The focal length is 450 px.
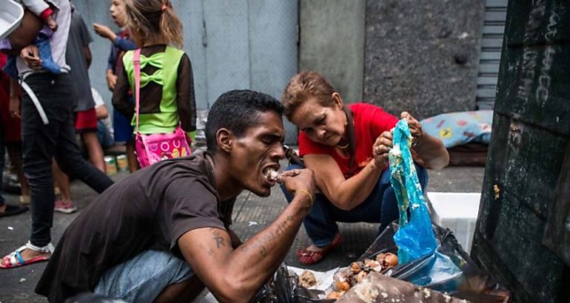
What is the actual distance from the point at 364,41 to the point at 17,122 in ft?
11.9

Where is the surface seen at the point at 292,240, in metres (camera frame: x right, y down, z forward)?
(0.02, 0.28, 1.43)

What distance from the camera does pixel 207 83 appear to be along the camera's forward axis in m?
5.62

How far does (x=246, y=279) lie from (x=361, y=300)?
0.35 meters

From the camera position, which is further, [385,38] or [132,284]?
[385,38]

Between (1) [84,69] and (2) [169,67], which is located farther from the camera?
(1) [84,69]

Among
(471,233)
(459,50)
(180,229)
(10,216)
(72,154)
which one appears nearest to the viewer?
(180,229)

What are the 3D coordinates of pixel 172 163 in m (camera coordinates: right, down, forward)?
(-0.38, 0.04, 1.52)

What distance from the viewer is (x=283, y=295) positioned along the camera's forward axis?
6.09 feet

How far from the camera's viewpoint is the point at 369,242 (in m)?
3.00

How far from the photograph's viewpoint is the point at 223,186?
64.8 inches

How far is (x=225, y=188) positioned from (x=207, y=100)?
4.14m

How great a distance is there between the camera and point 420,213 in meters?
1.82

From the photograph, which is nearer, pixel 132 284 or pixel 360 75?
pixel 132 284

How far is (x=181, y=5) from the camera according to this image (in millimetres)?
5367

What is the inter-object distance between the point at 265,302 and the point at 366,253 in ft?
1.83

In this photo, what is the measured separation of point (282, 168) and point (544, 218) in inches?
124

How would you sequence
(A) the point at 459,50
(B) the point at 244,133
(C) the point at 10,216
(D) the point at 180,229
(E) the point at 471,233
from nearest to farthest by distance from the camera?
(D) the point at 180,229, (B) the point at 244,133, (E) the point at 471,233, (C) the point at 10,216, (A) the point at 459,50

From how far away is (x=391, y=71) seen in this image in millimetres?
5250

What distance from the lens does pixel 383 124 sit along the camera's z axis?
2.41 m

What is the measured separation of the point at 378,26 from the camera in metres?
5.13

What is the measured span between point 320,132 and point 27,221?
258 cm

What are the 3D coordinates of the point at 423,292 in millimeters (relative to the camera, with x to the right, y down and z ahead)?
(436, 446, 1421)
